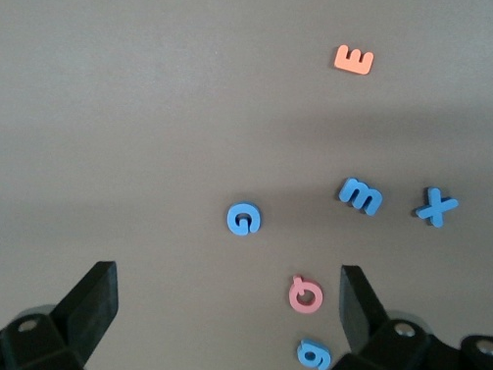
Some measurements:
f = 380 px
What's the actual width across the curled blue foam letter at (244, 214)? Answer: 1.2in
